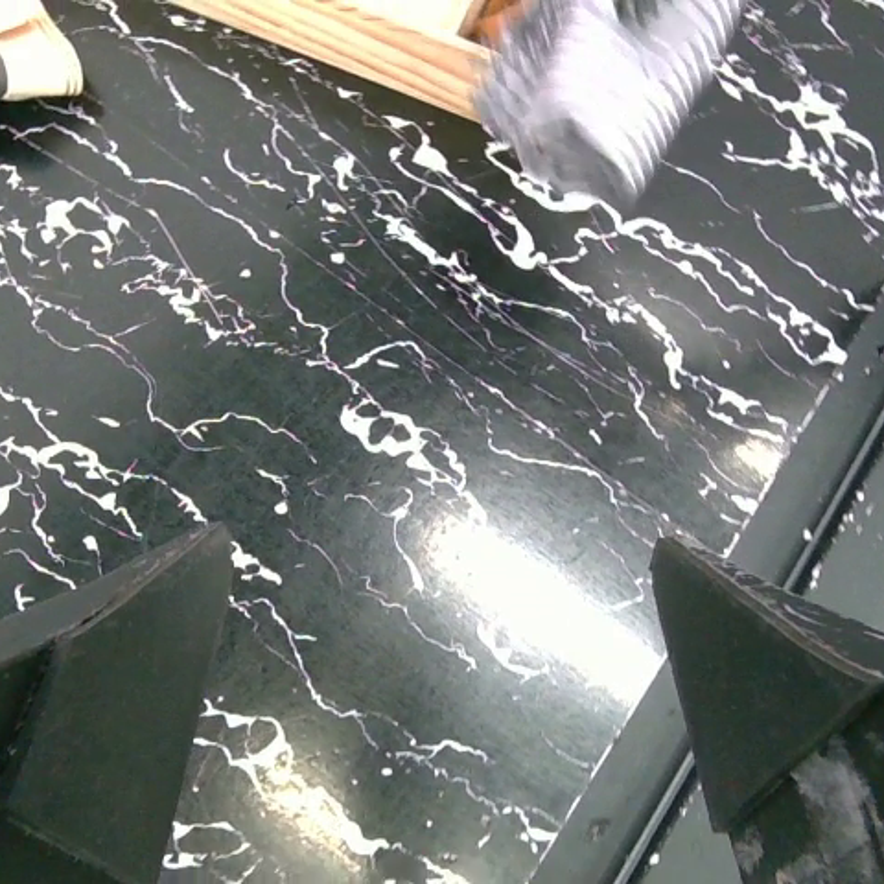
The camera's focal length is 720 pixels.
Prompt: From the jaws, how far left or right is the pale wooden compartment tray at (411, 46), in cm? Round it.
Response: 2cm to the left

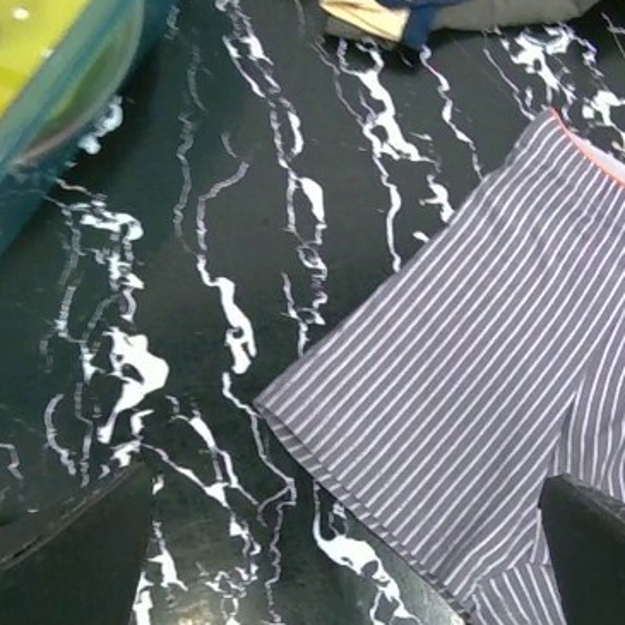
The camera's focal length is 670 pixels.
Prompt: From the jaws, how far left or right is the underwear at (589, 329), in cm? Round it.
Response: 12cm to the right

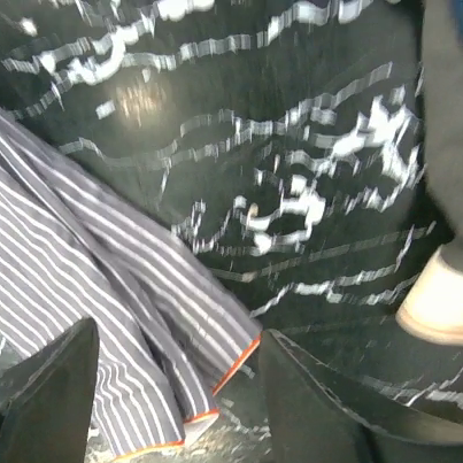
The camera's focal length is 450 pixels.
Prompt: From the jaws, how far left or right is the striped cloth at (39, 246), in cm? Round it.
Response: 7cm to the left

